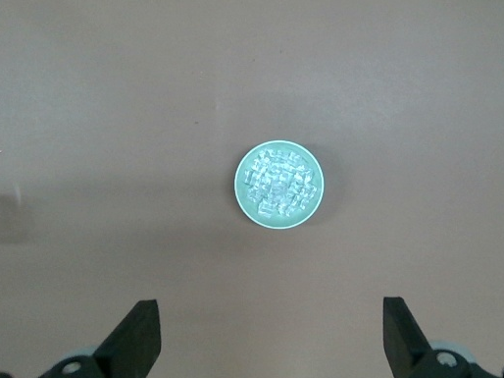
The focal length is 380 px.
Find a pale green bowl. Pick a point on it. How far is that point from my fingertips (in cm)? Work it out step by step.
Where the fingertips would meet: at (271, 304), depth ≈ 16.4 cm
Pale green bowl: at (299, 216), depth ≈ 59.3 cm
Ahead = object depth - fingertip depth = 59.3 - 16.4 = 42.9 cm
Right of the fingertips ≈ 1.6 cm
Down from the fingertips ≈ 1.8 cm
Distance = √(ahead² + right² + down²) = √(42.9² + 1.6² + 1.8²) = 43.0 cm
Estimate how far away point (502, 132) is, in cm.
62.5
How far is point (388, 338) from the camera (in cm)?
14.6
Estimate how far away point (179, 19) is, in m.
0.600
